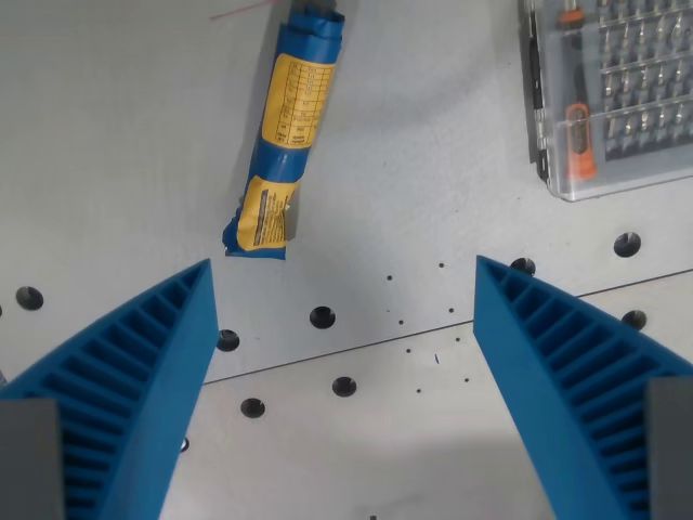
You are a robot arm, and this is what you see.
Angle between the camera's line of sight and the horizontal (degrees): 65
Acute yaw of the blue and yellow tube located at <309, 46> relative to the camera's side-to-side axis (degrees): 74
